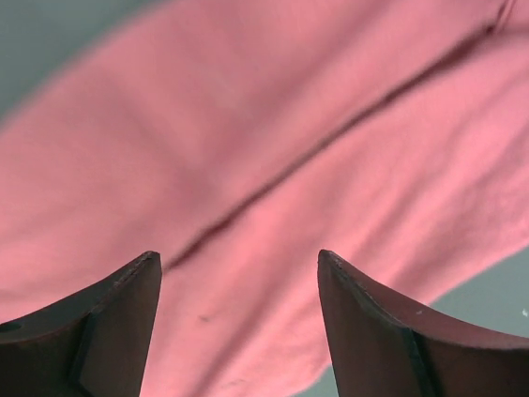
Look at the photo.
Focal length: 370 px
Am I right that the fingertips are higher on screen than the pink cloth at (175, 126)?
No
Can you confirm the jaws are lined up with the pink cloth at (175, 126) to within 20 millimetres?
No
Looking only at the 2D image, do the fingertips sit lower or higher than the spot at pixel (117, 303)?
Higher
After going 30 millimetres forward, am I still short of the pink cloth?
Yes
